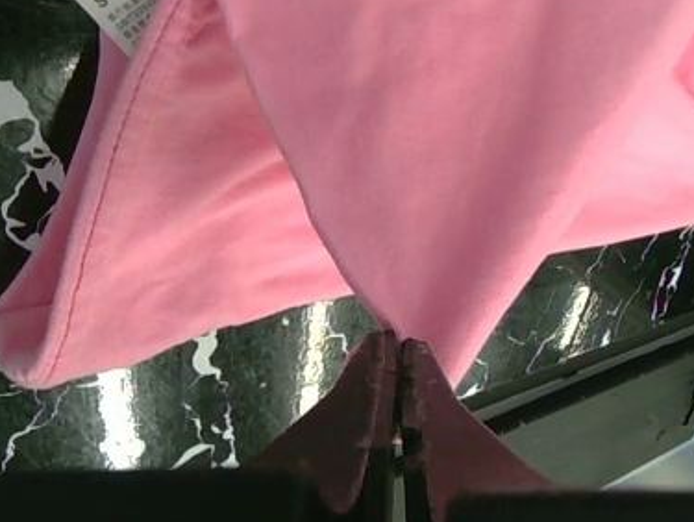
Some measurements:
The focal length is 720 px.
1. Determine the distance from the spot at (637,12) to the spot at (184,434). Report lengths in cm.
21 cm
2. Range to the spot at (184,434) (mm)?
274 mm
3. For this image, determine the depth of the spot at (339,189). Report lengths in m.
0.17 m
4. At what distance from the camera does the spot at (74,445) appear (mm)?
250 mm
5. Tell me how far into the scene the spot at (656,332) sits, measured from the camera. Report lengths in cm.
44 cm
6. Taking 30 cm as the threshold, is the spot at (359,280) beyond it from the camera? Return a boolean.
False
